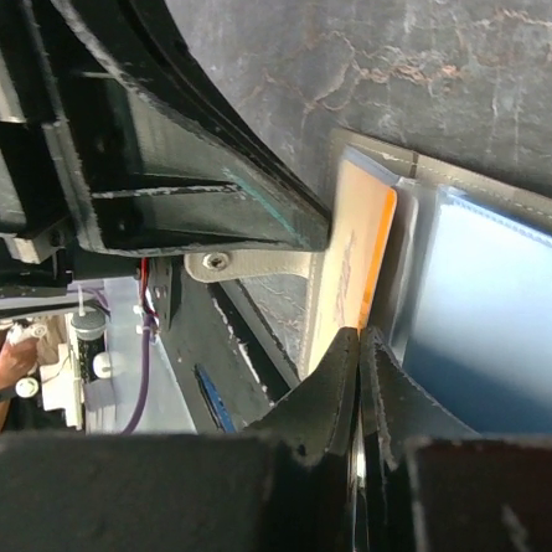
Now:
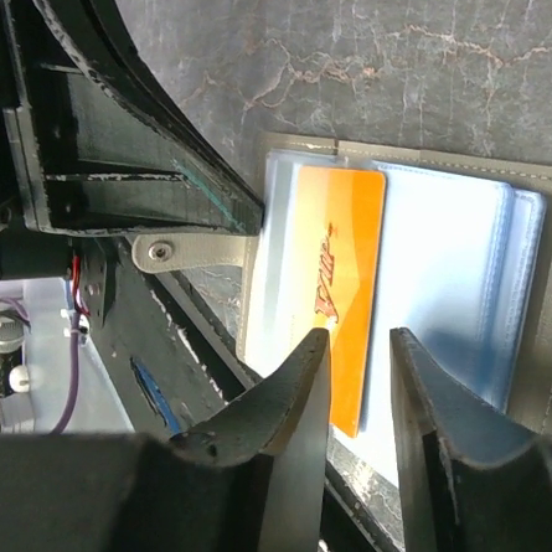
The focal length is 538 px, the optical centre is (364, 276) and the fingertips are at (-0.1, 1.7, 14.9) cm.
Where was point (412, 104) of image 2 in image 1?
[505, 113]
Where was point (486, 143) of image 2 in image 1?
out of view
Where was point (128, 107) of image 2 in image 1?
[167, 112]
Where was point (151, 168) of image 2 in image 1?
[203, 178]
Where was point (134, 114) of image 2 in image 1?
[175, 120]
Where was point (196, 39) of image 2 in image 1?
[255, 32]
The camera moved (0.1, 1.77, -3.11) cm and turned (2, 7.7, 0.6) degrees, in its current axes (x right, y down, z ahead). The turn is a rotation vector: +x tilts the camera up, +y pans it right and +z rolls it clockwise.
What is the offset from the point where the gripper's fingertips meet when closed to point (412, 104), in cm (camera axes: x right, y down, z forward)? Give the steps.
In image 1: (505, 113)
Lens distortion: small
Corrected for the turn = (505, 113) rotated by (-2, -7.7, -0.6) degrees = (427, 136)
Shift in y = 136 - 104 = 32 px
Pixels from centre = 136 - 276 = -140 px
Depth = (focal length × move down - pixels from centre × move ahead) / shift = (538 × 1.77 - (-140) × (-3.11)) / 32 = (952.26 - 435.4) / 32 = 516.86 / 32 = 16.2 cm
Right of the camera = (x - centre x) × depth / focal length = (412 - 364) × 16.2 / 538 = 1.4 cm
Down from the camera = (y - centre y) × depth / focal length = (104 - 276) × 16.2 / 538 = -5.2 cm
Offset = (right, down, depth) - fingertips = (1.4, -5.2, 16.2) - (-0.1, 1.7, 14.9) = (1.5, -6.9, 1.3) cm
Between the fingers? no
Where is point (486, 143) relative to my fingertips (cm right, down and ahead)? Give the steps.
In image 1: out of view, so can't triangulate
Depth by eye ≈ 14.4 cm
Right of the camera = (x - centre x) × depth / focal length = (486 - 364) × 14.4 / 538 = 3.3 cm
Down from the camera = (y - centre y) × depth / focal length = (143 - 276) × 14.4 / 538 = -3.6 cm
Offset = (right, down, depth) - fingertips = (3.3, -3.6, 14.4) - (-0.1, 1.7, 14.9) = (3.4, -5.3, -0.5) cm
Between the fingers? no
